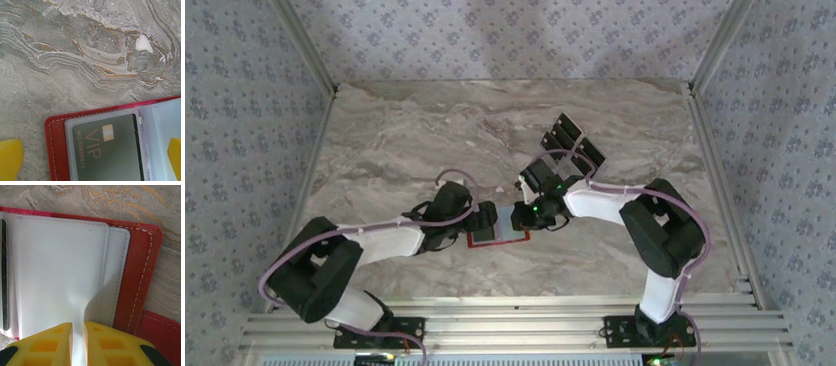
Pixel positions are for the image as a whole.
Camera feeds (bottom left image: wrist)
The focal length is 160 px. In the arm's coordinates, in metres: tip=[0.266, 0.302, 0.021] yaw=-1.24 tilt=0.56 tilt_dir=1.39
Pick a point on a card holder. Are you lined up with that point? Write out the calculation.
Card holder: at (141, 273)
Spot straight below the gripper: (79, 329)
Error right in the picture ≈ 0.033 m
Error up in the picture ≈ 0.036 m
Picture right, in the arm's axes = (cos(yaw), sin(yaw)) = (cos(-1.24), sin(-1.24)) = (0.325, -0.946)
Picture up, in the arm's axes = (-sin(yaw), cos(yaw)) = (0.946, 0.325)
Move = error right × picture right + error up × picture up = 0.033 × (0.325, -0.946) + 0.036 × (0.946, 0.325) = (0.045, -0.020) m
New position = tip + move = (0.266, 0.302) + (0.045, -0.020) = (0.311, 0.282) m
Distance to move = √(0.045² + (-0.020)²) = 0.049 m
Lined up (within 0.02 m)? 0.049 ≥ 0.02, so no
